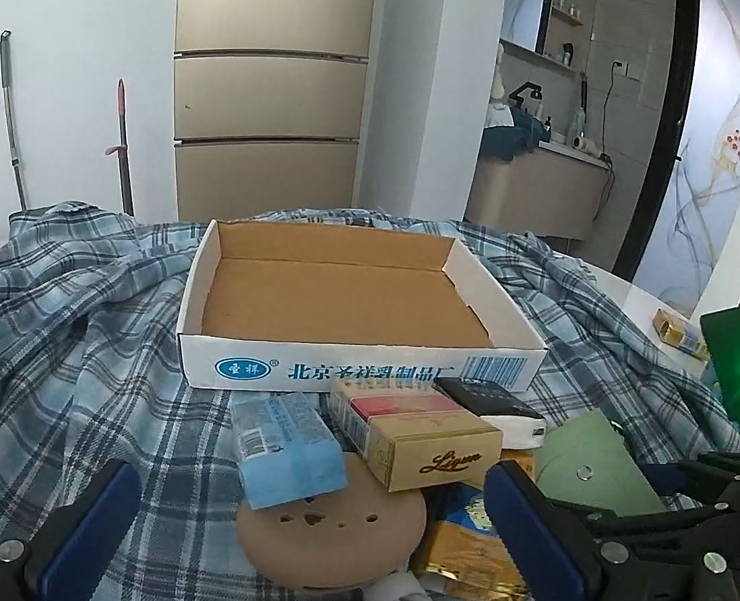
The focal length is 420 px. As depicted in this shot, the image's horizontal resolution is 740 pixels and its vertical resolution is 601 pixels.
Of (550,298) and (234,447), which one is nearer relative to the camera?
(234,447)

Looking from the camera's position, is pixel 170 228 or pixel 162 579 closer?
pixel 162 579

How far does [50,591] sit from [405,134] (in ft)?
5.084

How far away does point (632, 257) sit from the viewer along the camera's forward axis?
6.022 ft

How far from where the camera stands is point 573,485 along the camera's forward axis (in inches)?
7.89

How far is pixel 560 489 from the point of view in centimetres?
20.1

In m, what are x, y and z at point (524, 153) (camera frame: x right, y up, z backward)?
(0.601, 0.565, -1.444)

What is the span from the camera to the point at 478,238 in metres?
0.478

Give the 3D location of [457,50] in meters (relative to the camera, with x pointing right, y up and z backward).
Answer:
(0.318, 0.839, -1.186)

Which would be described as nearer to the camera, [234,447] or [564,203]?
[234,447]

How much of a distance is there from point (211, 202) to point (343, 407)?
1.045 m

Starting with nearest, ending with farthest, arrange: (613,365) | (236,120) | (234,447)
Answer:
1. (234,447)
2. (613,365)
3. (236,120)

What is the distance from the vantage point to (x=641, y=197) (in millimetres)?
1720

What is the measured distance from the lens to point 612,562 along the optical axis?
0.060m

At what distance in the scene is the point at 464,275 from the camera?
0.397m

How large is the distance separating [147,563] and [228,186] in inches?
43.30

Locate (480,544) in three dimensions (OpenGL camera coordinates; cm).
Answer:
(5.4, -10.8, -16.1)

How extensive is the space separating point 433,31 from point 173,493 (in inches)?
57.01

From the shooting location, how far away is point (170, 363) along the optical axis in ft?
0.823

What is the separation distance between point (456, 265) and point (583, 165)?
5.102 feet

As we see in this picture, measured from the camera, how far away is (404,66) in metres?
1.367

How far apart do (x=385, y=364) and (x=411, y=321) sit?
10.2 centimetres

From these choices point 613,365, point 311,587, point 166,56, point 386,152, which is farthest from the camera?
point 386,152
